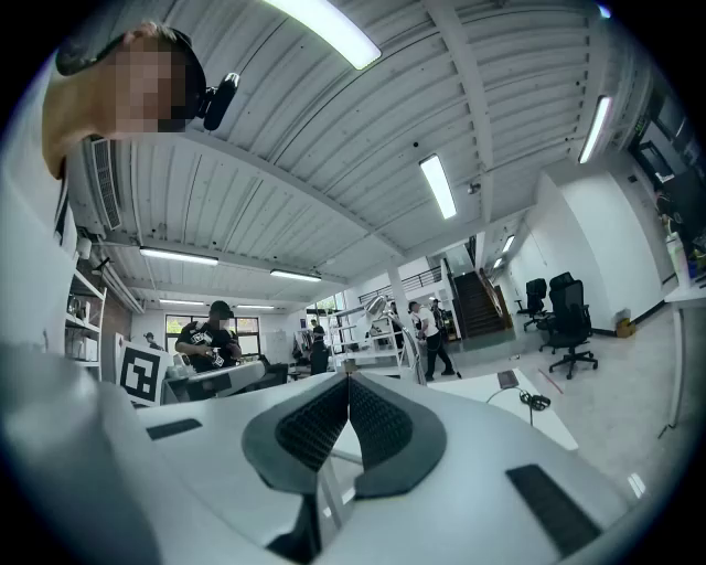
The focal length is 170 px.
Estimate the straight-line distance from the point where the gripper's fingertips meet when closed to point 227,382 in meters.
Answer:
0.246

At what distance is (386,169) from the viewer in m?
1.789

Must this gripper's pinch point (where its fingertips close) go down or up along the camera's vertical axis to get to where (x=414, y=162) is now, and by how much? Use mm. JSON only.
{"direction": "up", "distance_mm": 1628}

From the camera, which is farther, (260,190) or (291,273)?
(291,273)

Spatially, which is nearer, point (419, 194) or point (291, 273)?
point (419, 194)

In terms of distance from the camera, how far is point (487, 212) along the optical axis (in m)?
2.475

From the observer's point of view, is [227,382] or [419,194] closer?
[227,382]

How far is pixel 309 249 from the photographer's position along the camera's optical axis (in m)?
3.234

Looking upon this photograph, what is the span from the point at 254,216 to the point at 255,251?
3.003ft

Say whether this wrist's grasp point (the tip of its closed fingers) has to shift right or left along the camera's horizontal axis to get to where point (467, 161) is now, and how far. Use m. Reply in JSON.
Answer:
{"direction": "right", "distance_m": 1.629}

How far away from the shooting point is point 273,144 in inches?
49.20

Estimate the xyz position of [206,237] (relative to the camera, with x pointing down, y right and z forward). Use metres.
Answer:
(-0.833, -2.292, 2.167)

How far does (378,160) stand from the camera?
5.441 ft

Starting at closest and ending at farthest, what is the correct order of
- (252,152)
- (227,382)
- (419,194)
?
(227,382) < (252,152) < (419,194)

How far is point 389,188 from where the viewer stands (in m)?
2.095

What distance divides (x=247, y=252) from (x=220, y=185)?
1.503 metres

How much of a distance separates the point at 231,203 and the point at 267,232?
0.763 metres

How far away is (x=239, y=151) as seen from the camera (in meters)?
1.173

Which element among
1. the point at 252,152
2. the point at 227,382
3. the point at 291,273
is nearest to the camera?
the point at 227,382

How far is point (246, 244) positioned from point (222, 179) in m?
1.336

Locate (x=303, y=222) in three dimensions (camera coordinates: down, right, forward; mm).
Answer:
(-1043, -695, 2460)

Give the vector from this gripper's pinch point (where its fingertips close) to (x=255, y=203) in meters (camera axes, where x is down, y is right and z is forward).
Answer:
(-1.181, -1.218, 1.790)

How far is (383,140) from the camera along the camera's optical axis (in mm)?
1419

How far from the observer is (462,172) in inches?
72.86

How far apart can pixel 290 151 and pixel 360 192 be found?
3.445 feet

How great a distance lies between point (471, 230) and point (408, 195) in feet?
6.299

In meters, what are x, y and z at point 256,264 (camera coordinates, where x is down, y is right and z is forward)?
(-0.494, -1.826, 3.060)
